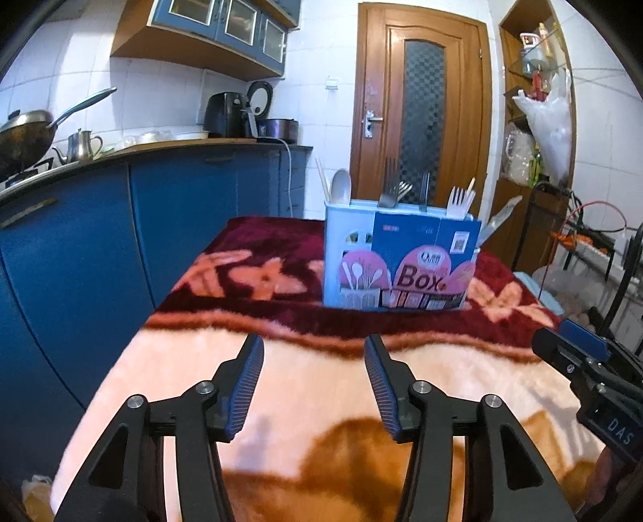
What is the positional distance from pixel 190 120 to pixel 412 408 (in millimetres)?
1514

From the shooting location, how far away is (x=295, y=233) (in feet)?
1.54

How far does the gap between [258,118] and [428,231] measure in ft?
5.12

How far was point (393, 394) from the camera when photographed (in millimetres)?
74

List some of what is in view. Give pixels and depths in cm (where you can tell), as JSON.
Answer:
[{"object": "light blue utensil box", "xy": [398, 261], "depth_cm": 23.6}, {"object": "blanket-covered table", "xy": [314, 386], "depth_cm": 17.7}, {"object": "wok", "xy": [24, 137]}, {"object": "white spoon", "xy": [340, 187], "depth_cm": 27.0}, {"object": "wooden door", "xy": [422, 113], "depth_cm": 114.5}]

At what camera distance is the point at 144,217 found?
53.0 cm

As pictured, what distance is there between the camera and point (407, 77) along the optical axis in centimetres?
105.7

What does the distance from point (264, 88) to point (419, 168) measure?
3.606 feet

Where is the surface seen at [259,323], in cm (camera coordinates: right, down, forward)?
(-5.6, 4.8, 23.9)

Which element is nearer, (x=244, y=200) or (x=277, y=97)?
(x=244, y=200)

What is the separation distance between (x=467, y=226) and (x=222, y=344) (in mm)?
265

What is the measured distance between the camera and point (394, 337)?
0.23 m

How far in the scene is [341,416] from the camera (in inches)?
6.04

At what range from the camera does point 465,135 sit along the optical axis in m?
1.12

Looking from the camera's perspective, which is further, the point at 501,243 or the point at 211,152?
the point at 501,243

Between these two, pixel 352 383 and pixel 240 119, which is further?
pixel 240 119

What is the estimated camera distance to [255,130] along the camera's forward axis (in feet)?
3.44

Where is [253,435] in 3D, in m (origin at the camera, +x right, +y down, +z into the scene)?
(-0.041, 0.106, 0.136)
